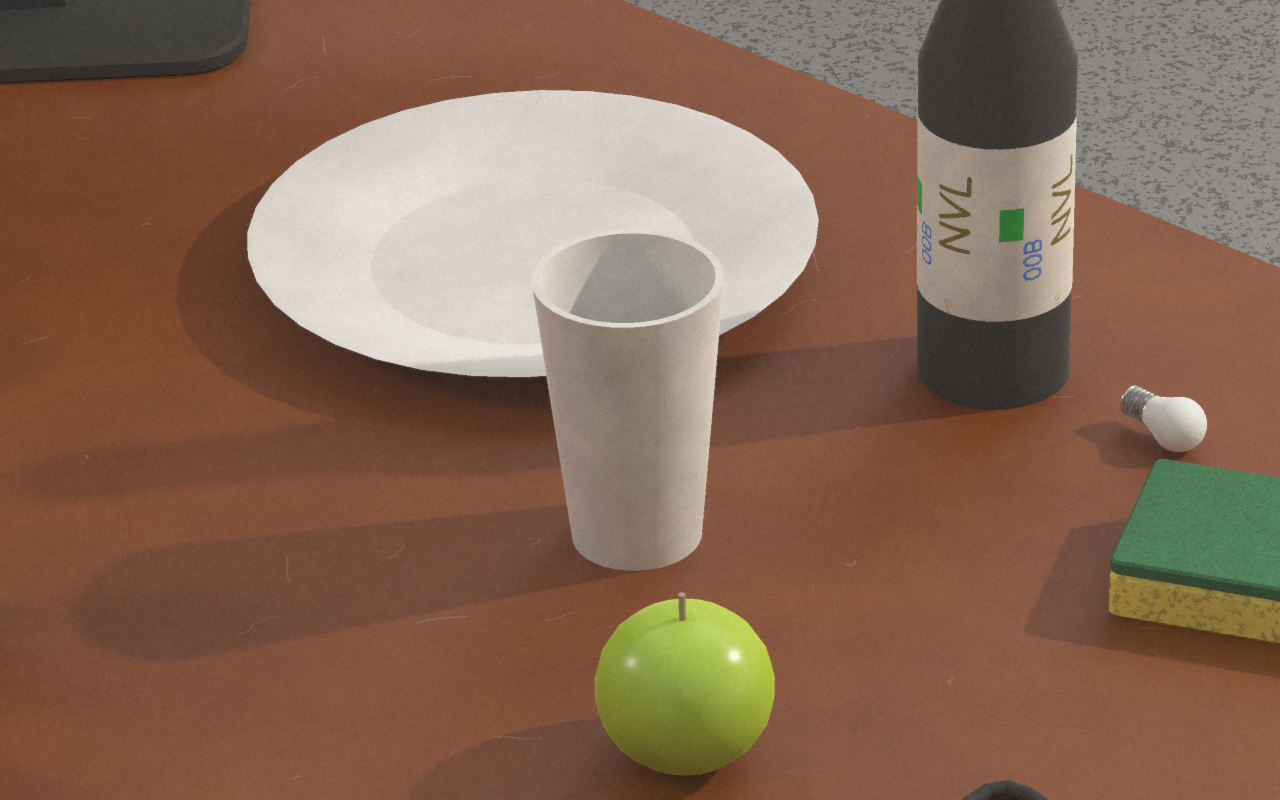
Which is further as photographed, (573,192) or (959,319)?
(573,192)

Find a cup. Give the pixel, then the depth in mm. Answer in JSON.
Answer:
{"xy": [631, 388], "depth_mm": 1581}

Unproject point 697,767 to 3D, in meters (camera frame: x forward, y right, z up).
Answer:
(1.508, 0.020, -0.125)

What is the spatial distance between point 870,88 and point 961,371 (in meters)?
1.789

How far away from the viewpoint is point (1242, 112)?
3435mm

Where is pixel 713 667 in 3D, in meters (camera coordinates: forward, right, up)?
(1.495, 0.025, -0.090)

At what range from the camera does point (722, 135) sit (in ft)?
6.145

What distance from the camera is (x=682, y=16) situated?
360.0 cm

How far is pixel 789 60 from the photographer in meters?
3.530

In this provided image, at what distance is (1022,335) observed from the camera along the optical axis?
67.01 inches

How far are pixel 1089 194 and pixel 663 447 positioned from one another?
331 mm

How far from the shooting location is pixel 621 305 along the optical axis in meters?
1.634

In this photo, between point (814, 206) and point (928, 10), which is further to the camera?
point (928, 10)

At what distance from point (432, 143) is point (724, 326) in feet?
0.674

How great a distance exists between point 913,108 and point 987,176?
1.801 meters

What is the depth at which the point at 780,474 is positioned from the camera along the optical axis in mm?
1685

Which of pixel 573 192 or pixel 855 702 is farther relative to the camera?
pixel 573 192

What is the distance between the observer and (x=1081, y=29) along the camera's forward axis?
3560 mm
